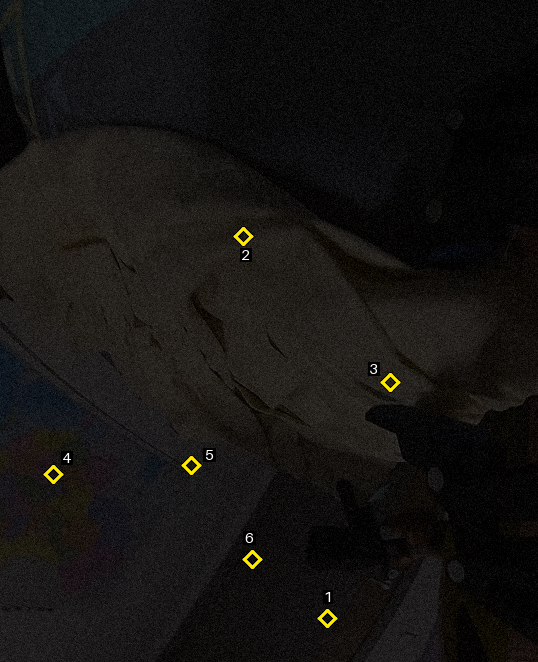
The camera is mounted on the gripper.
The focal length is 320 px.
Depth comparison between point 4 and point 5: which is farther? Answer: point 5
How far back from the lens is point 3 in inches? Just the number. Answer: 3.8
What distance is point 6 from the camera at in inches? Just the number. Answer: 56.4
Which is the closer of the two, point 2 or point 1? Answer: point 2
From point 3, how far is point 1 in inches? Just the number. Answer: 74.6
